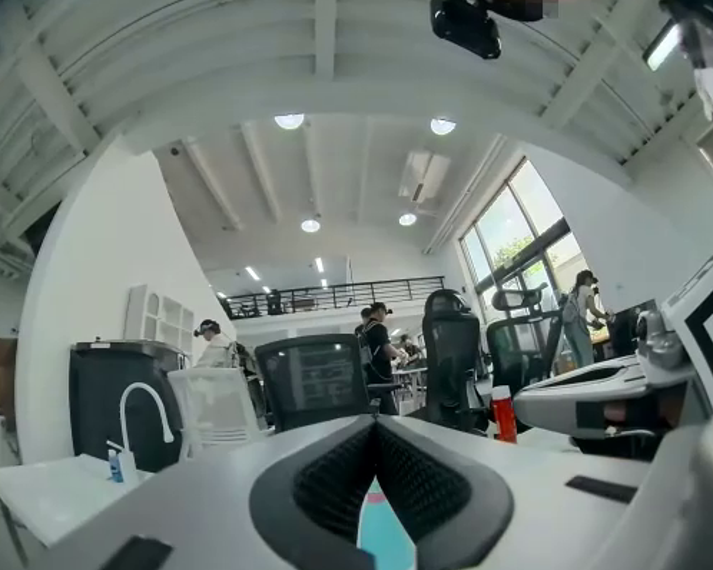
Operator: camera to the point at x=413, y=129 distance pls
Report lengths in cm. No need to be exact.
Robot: 403 cm.
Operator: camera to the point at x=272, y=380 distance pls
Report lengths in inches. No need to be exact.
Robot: 35 in.
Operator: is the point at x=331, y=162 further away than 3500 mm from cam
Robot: Yep.
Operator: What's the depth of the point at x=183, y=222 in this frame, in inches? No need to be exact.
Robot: 219 in.
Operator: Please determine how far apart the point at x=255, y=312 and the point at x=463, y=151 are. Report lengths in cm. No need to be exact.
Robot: 663 cm.
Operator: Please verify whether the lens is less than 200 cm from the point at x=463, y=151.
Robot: Nope.
